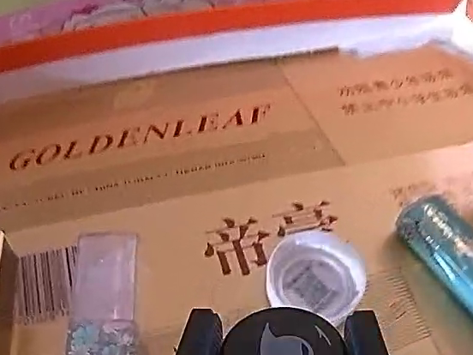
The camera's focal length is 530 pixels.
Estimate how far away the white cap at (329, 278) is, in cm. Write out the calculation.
Real size: about 3.0 cm
Edges: (269, 259), (365, 290)
Size in pixels = sqrt((365 - 269)^2 + (290 - 259)^2) = 101 px
Depth = focal length * real size / size in pixels = 530 * 3.0 / 101 = 15.7 cm
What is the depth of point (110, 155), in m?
0.20
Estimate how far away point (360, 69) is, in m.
0.26
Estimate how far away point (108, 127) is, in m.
0.22
